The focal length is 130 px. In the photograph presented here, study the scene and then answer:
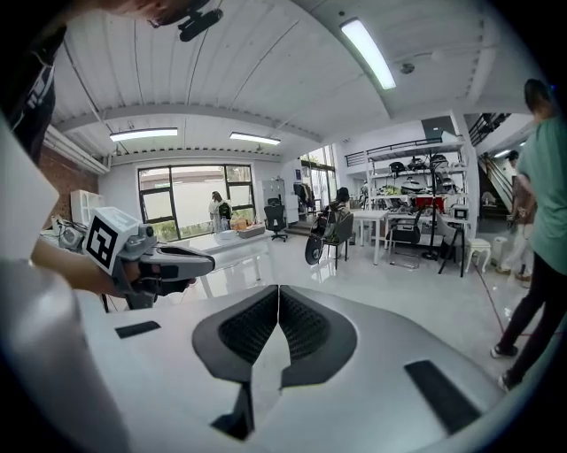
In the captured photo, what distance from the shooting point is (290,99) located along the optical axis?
185.9 centimetres

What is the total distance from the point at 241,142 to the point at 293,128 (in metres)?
1.580

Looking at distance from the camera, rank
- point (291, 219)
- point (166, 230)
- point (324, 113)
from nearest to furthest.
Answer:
point (324, 113) → point (166, 230) → point (291, 219)

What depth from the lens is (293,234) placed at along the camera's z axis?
14.344ft

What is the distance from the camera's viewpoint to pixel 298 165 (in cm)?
557.2

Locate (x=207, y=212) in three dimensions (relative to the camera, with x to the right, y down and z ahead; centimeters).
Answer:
(-228.7, -30.9, 386.2)

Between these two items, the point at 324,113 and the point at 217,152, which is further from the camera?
the point at 217,152

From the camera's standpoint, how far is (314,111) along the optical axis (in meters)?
2.236

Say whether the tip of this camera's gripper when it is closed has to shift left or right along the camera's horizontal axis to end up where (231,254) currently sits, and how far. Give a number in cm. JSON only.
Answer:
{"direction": "left", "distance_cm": 53.7}

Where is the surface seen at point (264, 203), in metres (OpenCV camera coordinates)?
(-0.538, -0.638, 4.273)

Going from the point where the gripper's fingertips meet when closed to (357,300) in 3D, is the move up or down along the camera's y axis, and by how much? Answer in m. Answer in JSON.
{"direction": "down", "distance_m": 0.777}

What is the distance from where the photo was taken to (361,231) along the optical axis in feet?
8.528

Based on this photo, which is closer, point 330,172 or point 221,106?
point 221,106

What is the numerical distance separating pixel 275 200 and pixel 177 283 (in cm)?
332.9

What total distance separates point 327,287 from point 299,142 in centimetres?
409.0

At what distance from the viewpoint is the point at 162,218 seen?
3095 millimetres

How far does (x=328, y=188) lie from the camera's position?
5.667 metres

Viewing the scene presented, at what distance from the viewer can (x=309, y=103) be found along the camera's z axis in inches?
78.30

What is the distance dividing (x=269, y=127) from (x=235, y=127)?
813 millimetres

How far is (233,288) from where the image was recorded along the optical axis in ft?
5.542

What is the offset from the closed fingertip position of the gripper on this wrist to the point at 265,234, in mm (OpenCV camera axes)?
(-150, 60, 1212)

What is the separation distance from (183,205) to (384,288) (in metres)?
4.800

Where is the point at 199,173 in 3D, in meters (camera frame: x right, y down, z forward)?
(-2.531, -1.525, 3.657)

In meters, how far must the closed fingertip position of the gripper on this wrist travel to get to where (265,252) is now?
1.356

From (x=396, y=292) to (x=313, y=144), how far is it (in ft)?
13.614

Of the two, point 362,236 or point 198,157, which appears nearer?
point 362,236

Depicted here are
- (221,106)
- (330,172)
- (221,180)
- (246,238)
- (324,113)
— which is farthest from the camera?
(330,172)
